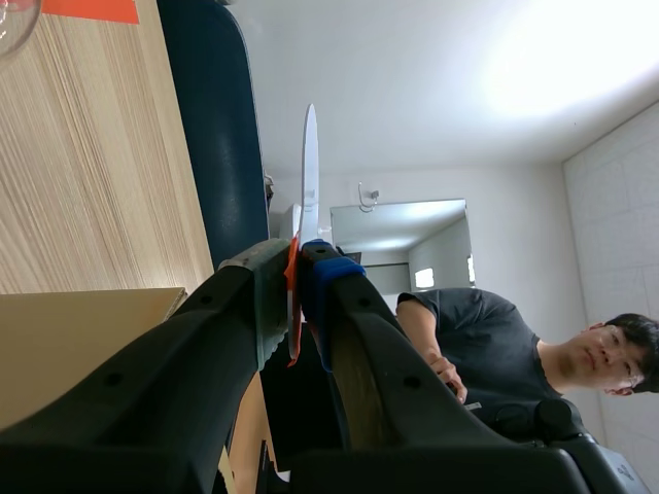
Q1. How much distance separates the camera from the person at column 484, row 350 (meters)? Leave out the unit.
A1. 1.096

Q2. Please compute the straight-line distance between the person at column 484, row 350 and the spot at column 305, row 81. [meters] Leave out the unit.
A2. 1.387

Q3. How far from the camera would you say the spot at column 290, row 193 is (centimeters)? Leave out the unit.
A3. 297.1

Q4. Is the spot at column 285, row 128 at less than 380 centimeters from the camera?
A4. yep

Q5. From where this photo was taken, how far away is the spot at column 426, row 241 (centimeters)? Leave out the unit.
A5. 345.3

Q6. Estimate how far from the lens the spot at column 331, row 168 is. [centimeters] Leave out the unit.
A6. 285.8

